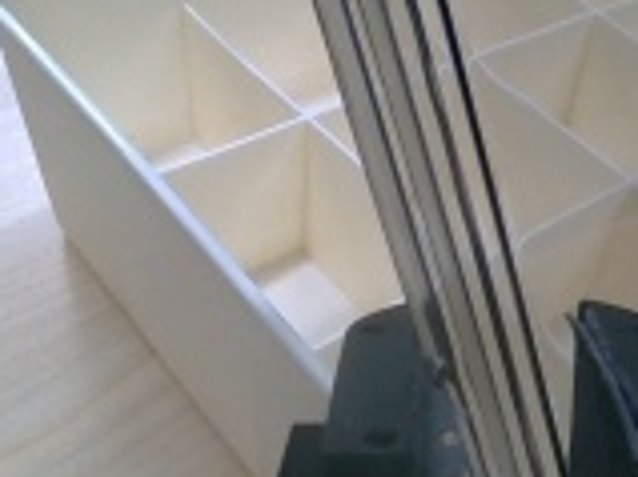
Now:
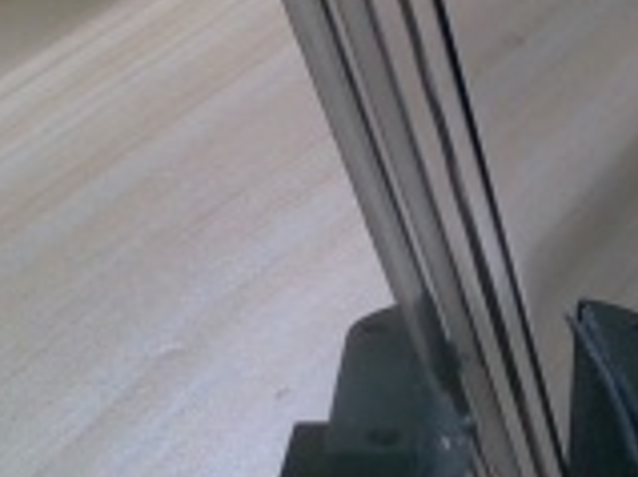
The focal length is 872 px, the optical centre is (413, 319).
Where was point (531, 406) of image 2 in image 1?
moved
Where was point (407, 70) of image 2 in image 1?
moved
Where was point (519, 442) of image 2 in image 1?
moved
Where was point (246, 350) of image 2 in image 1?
out of view
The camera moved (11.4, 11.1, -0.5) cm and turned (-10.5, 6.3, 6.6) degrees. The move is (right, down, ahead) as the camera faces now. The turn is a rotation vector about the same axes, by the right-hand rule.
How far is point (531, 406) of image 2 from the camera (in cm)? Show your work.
In image 1: it moved, so can't triangulate
Depth by eye: about 9.1 cm
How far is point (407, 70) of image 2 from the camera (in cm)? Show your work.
In image 1: it moved, so can't triangulate
Depth by eye: about 7.1 cm
